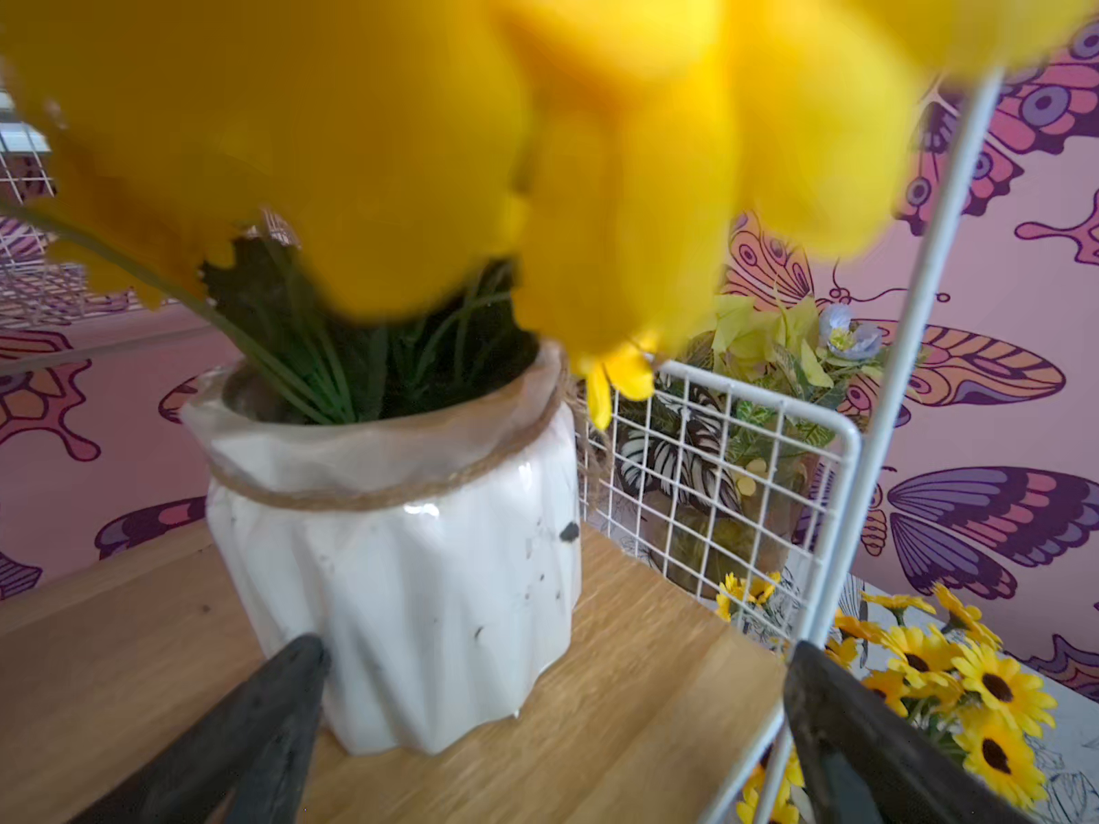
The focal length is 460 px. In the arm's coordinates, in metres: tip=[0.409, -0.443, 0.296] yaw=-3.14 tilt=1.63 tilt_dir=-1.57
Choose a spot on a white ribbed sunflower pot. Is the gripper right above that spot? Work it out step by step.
White ribbed sunflower pot: at (395, 533)
Going straight down, the gripper lands at: (557, 756)
Gap right in the image ≈ -0.028 m
Gap up in the image ≈ -0.001 m
Image right, in the arm's axes = (cos(yaw), sin(yaw)) = (cos(-3.14), sin(-3.14)) = (-1.000, -0.002)
Image up, in the arm's axes = (-sin(yaw), cos(yaw)) = (0.002, -1.000)
Move = gap right · image right + gap up · image up = -0.028 · (-1.000, -0.002) + (-0.001) · (0.002, -1.000) = (0.028, 0.001) m
Goal = tip + move = (0.409, -0.443) + (0.028, 0.001) = (0.437, -0.442) m
Distance to move = √(0.028² + 0.001²) = 0.028 m
Lined up (within 0.02 m)? 0.028 ≥ 0.02, so no
